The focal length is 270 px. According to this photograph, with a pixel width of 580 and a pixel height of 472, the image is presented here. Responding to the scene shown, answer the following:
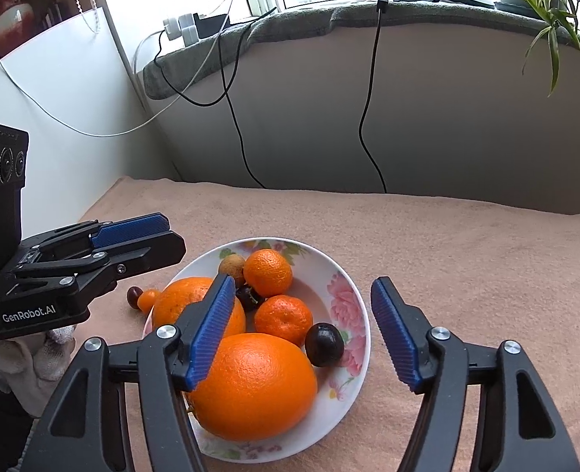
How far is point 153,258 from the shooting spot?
0.429ft

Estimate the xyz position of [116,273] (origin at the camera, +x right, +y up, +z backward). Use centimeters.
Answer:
(-8.8, -2.1, -11.3)

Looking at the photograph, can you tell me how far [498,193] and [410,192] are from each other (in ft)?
0.514

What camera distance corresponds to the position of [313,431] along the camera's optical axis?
122 mm

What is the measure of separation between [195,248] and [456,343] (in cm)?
27.1

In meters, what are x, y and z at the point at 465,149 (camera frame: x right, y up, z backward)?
(0.249, 0.119, -0.303)

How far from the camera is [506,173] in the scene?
29.6cm

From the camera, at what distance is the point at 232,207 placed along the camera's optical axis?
31.8 cm

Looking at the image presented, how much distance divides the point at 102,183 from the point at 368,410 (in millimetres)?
586

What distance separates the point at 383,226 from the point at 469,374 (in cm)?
19.0

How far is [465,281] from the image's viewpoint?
179 millimetres

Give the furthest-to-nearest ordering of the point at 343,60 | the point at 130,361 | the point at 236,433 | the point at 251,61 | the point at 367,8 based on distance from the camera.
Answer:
1. the point at 251,61
2. the point at 343,60
3. the point at 367,8
4. the point at 236,433
5. the point at 130,361

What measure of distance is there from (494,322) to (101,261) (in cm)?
25.5

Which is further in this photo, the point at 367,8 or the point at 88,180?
the point at 88,180

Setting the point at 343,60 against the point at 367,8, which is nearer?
the point at 367,8

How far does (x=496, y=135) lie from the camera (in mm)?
265

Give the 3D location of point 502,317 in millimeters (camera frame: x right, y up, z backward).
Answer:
(161, -68, -148)

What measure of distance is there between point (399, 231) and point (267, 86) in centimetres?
28.6

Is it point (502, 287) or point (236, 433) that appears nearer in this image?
point (236, 433)

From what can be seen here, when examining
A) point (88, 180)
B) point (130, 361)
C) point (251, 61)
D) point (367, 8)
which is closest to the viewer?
point (130, 361)

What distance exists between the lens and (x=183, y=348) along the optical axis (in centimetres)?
7.2

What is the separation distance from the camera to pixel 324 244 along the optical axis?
246 mm

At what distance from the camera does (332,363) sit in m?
0.151
